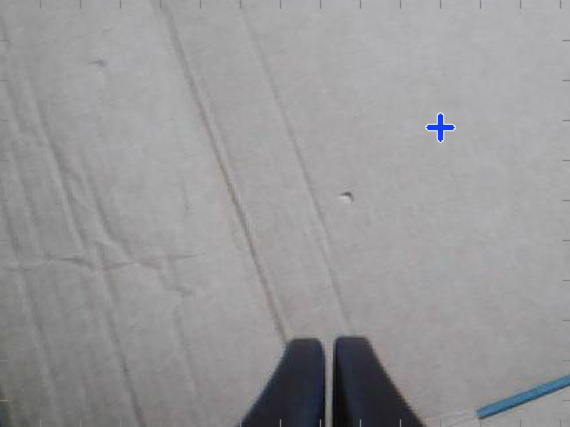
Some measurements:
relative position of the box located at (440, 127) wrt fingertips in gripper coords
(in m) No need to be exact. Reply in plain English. Looks like 0.05 meters to the right, 0.01 meters up and 0.16 meters forward.
